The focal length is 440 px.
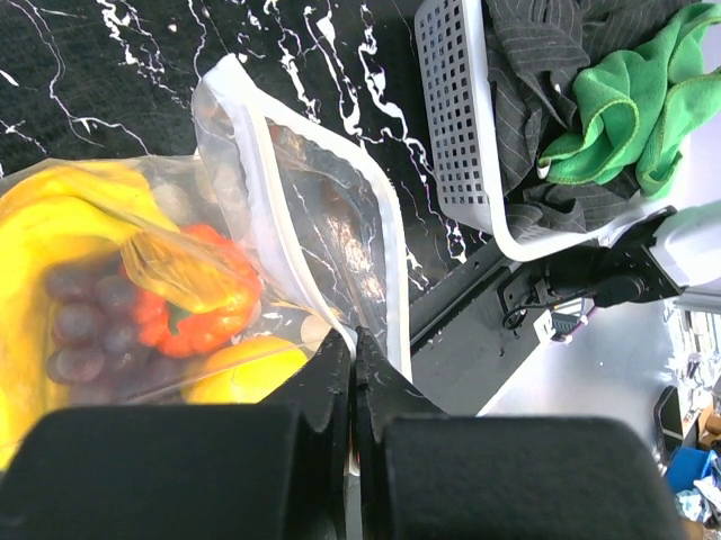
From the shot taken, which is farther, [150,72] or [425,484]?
[150,72]

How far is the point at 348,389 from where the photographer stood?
93 mm

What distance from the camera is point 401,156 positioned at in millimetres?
411

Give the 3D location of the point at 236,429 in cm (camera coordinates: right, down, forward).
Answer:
(-1.0, 1.2, 3.3)

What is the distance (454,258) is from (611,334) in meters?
0.356

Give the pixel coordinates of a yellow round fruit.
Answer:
(242, 370)

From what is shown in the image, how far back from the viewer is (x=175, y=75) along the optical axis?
297mm

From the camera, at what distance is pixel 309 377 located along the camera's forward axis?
0.095 metres

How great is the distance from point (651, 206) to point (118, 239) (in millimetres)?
471

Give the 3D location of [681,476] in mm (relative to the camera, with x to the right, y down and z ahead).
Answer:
(2121, 1348, 2890)

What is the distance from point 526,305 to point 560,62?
0.302 metres

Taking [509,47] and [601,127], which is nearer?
[509,47]

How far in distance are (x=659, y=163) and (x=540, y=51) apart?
202mm

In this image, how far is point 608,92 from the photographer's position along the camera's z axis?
0.308 metres

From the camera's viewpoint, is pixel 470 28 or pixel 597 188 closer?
pixel 470 28

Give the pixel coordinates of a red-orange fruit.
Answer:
(219,323)

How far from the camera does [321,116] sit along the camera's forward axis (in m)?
0.361

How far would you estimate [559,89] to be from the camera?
1.050 feet

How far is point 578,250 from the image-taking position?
0.493 meters
